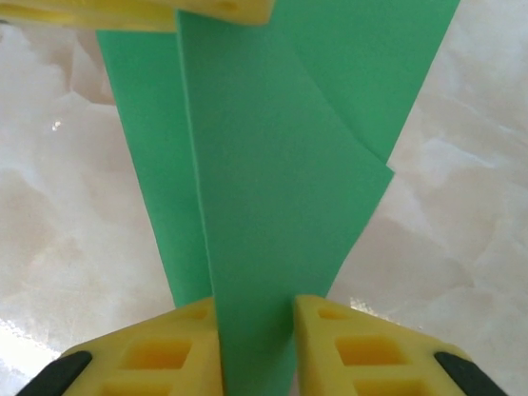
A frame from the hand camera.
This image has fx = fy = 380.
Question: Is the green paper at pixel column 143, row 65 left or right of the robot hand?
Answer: left

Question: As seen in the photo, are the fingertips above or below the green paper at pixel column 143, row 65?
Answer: below

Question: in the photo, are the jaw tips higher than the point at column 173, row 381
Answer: yes

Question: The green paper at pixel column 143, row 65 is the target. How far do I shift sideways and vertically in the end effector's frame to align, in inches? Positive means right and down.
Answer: (-1.4, -2.1)

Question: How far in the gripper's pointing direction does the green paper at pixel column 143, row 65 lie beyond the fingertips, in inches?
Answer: 1.8

